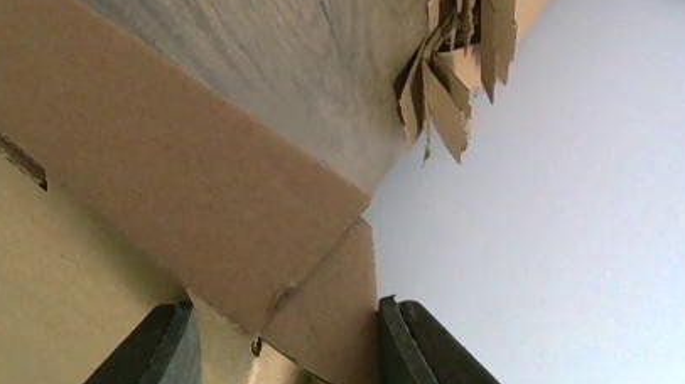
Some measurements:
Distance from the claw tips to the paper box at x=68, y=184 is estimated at 4.0 cm.
